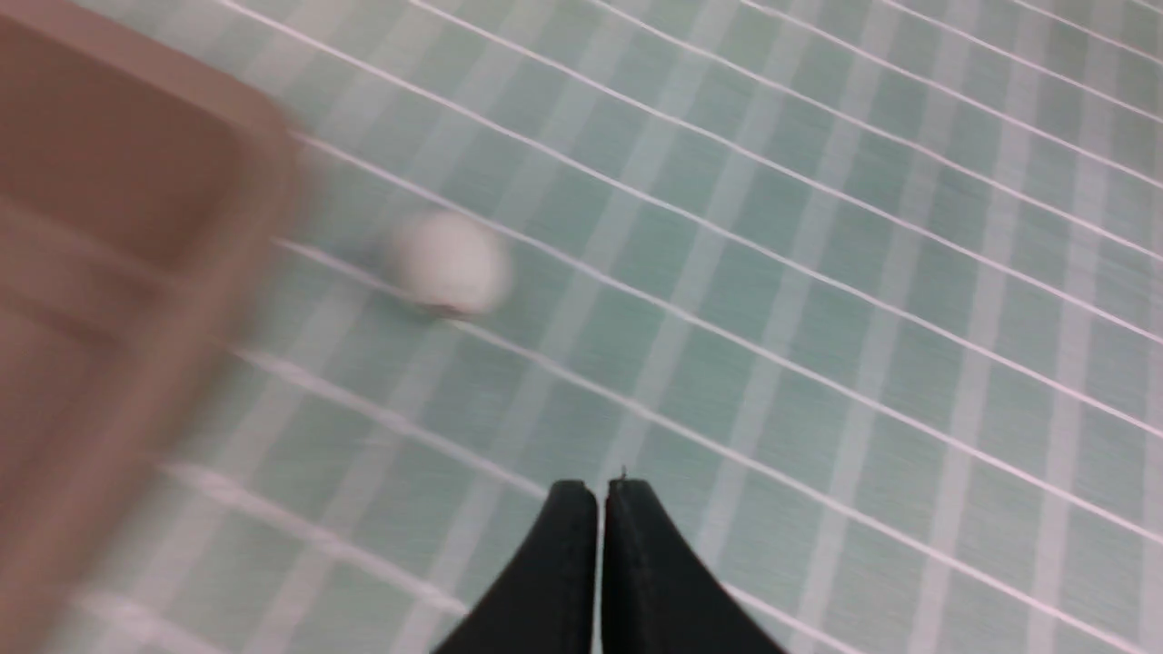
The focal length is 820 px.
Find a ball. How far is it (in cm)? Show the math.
Pixel: (450, 257)
Opposite edges: (396, 235), (506, 294)
Size in pixels = √((506 - 396)² + (294 - 235)²) = 125 px
Actual size ≈ 5.2 cm
Distance from the camera = focal length × actual size / size in pixels = 820 × 5.2 / 125 = 34.1 cm
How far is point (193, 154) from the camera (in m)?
0.242
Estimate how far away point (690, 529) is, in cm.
29.8
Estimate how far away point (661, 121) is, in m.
0.396
